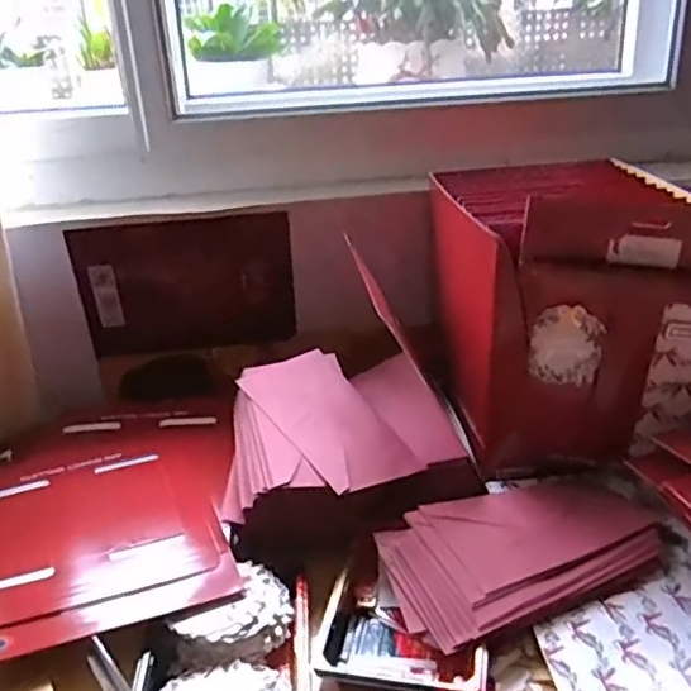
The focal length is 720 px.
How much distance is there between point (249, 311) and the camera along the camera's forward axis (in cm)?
83.8

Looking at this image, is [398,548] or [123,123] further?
[123,123]

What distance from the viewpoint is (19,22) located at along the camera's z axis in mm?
1173

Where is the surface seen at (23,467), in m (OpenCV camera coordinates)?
(-0.308, 0.117, 0.692)

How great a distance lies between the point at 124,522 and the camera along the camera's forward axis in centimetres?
59.4

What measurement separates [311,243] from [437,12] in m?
0.488

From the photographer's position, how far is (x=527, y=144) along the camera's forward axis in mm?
1007

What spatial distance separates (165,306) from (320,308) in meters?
0.176

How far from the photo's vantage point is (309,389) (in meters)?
0.668

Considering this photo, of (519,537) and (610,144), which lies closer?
(519,537)

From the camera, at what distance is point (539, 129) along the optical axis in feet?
3.224

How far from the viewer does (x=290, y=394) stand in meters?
0.663

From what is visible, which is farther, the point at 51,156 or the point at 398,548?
the point at 51,156

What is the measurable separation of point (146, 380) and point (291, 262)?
224 millimetres

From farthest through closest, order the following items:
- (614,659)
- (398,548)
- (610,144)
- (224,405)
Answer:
1. (610,144)
2. (224,405)
3. (398,548)
4. (614,659)

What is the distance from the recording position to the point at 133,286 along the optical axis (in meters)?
0.797

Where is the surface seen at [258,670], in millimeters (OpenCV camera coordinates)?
(-58, 216, 480)

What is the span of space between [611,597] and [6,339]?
59.4cm

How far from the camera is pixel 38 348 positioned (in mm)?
787

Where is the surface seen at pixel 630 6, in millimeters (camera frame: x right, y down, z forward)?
(343, -406, 867)

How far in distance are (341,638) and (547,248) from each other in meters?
0.469

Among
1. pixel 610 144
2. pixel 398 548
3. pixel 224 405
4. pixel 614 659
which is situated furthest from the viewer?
pixel 610 144

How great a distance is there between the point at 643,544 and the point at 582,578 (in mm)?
69
